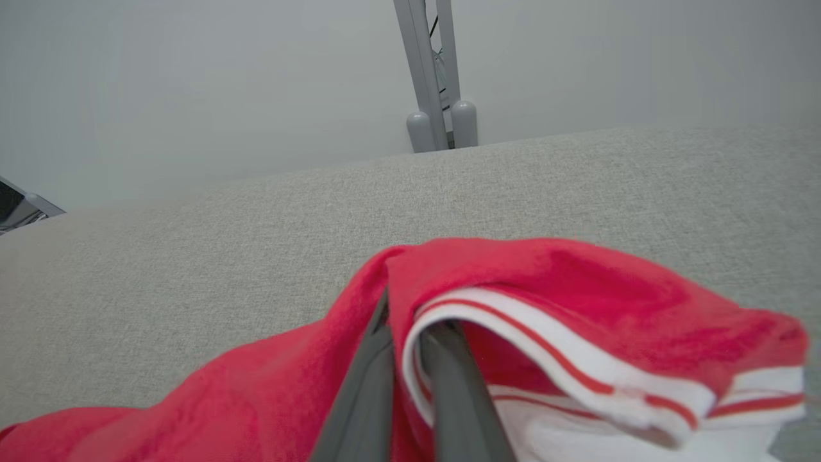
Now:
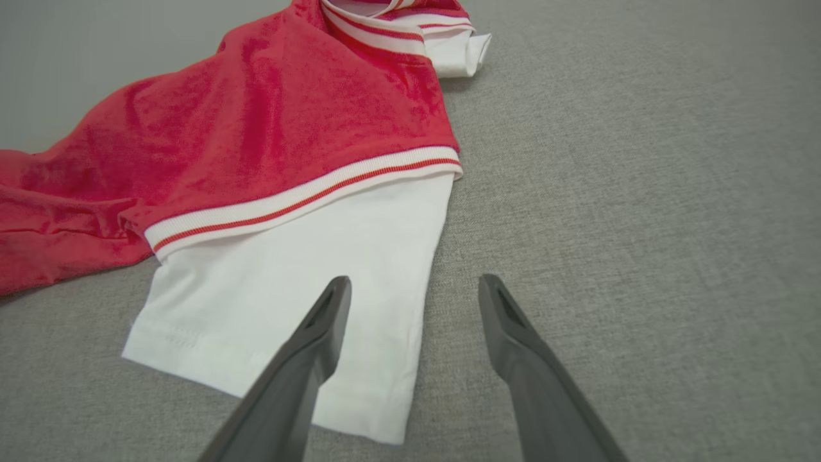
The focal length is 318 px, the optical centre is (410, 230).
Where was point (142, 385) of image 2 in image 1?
out of view
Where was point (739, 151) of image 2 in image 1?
out of view
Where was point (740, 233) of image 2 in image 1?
out of view
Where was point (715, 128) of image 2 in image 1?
out of view
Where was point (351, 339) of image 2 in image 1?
out of view
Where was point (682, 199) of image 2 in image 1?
out of view
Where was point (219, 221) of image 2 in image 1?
out of view
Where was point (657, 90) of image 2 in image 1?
out of view
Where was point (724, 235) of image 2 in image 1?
out of view
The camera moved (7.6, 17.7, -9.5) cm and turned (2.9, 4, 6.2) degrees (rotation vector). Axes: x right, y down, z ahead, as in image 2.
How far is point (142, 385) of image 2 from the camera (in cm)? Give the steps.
In image 1: out of view, so can't triangulate
Depth ≈ 12.8 cm
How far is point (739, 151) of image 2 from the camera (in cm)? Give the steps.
In image 1: out of view, so can't triangulate
Depth ≈ 13.3 cm
